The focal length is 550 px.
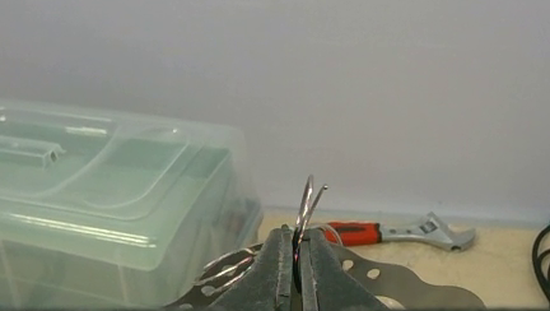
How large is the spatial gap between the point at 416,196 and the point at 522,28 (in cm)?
26.5

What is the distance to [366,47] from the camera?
2.167 feet

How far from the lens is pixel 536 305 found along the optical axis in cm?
61.4

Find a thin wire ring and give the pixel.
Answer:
(306, 199)

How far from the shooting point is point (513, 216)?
0.741m

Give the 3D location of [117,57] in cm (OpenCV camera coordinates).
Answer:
(-20.3, -12.7, 72.2)

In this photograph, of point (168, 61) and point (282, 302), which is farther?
point (168, 61)

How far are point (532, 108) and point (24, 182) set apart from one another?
570 millimetres

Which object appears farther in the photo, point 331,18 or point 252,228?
point 331,18

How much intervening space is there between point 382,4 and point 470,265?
33.3cm

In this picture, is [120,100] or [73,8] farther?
[120,100]

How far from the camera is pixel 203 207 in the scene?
48.0 centimetres

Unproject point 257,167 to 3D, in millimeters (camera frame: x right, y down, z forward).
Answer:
(-23, 16, 777)

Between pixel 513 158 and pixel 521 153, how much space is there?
0.012m

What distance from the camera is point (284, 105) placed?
0.720 metres

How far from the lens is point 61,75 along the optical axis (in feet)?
2.460

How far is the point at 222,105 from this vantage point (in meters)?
0.735

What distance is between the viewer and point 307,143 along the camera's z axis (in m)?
0.745

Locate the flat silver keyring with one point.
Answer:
[404,281]
